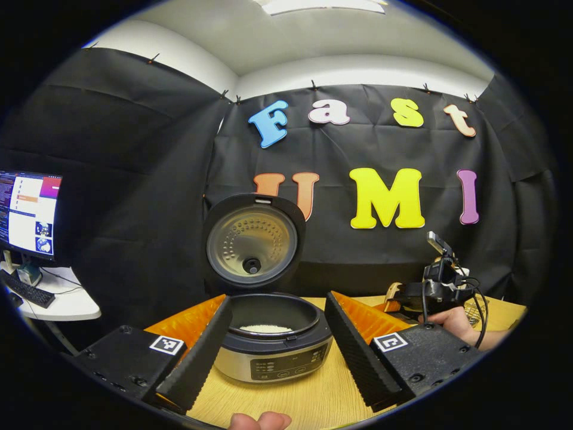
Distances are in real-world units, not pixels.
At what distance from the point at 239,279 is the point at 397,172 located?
2.623ft

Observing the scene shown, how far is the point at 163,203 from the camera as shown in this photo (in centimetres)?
76.1

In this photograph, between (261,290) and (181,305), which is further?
(181,305)

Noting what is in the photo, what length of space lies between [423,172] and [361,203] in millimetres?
359

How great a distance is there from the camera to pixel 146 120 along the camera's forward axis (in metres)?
0.619

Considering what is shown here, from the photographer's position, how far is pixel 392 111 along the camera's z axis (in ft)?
2.489

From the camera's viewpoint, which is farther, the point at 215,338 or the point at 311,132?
the point at 311,132

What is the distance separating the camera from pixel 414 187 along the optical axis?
27.43 inches

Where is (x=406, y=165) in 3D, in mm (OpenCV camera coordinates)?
(559, -259, 721)

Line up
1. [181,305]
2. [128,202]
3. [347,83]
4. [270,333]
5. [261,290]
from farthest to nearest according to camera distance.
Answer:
[347,83], [181,305], [128,202], [261,290], [270,333]

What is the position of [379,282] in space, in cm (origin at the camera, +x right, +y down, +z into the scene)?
(41.0, 33.3, 70.5)

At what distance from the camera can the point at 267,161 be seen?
3.135 feet

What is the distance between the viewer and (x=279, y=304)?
37.8cm

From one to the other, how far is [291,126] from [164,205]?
81.1cm

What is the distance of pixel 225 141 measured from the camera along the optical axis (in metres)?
1.012

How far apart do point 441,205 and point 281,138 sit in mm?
895

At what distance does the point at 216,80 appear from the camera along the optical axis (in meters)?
1.334
